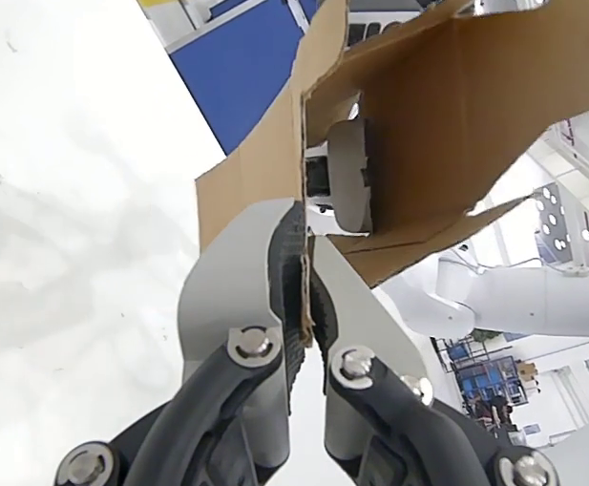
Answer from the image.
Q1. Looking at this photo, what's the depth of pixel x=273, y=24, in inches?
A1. 44 in

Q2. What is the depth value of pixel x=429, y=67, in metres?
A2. 0.17 m

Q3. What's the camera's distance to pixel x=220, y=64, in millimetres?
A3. 1179 mm

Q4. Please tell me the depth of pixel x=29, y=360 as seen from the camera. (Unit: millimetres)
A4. 290 mm

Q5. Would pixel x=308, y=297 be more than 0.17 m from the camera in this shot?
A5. no

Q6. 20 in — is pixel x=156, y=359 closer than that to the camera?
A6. yes

